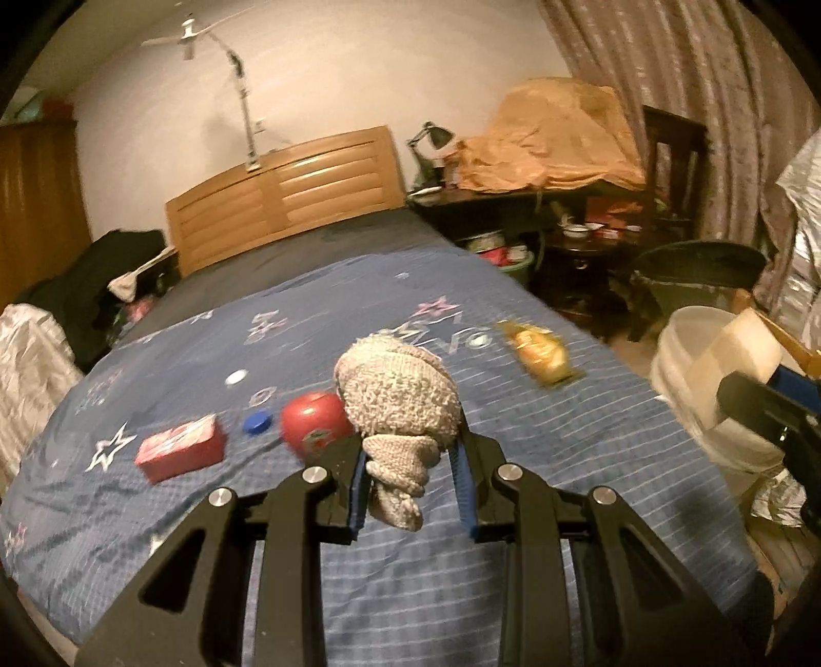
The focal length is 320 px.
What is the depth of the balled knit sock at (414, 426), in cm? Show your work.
True span ~ 3.4 cm
Endpoints: (361, 442), (461, 413)
Span in the image = sqrt((461 - 361)**2 + (442 - 413)**2) = 104 px
Depth = focal length * true span / span in the image = 320 * 3.4 / 104 = 10.5 cm
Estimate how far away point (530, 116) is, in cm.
128.5
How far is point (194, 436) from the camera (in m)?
0.299
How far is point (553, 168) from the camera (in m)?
1.202
